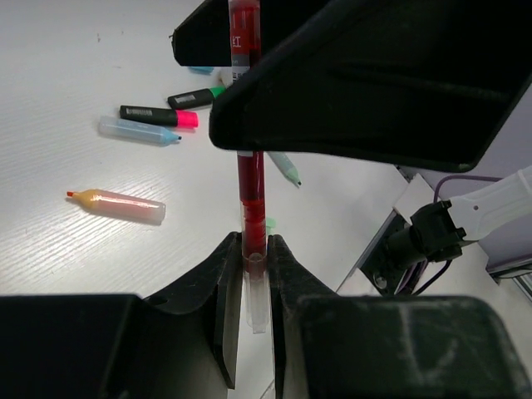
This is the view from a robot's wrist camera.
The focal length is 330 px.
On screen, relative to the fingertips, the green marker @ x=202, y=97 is higher.
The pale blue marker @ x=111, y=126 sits 0.332 m from the gripper's fingertips.
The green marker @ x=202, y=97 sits 0.407 m from the gripper's fingertips.
